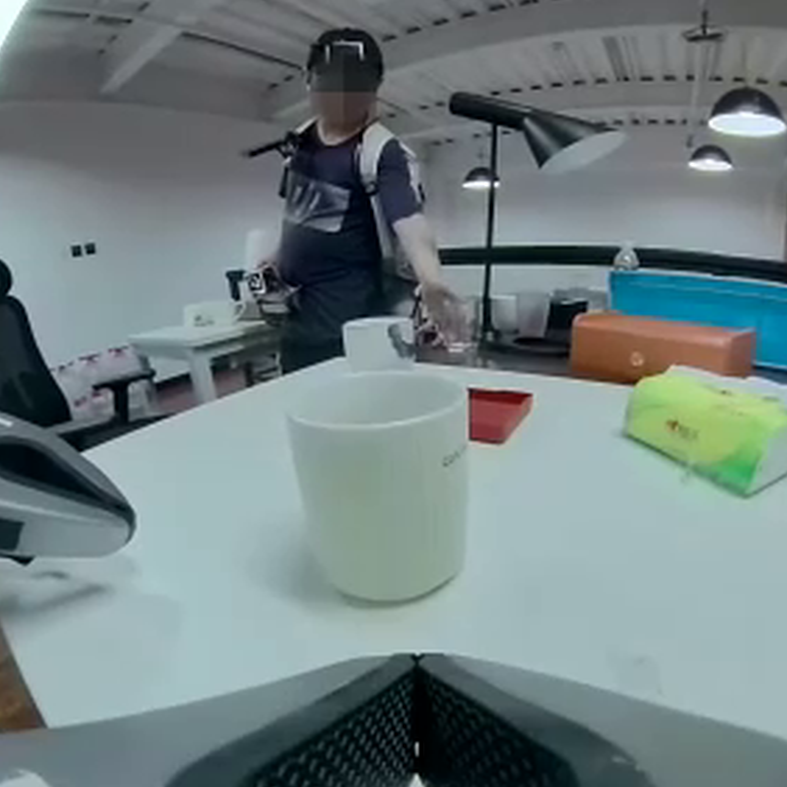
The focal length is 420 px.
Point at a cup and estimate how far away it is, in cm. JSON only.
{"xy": [378, 481], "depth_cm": 17.4}
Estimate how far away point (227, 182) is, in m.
3.616
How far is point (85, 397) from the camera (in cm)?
280.5
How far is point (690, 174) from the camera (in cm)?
424.5
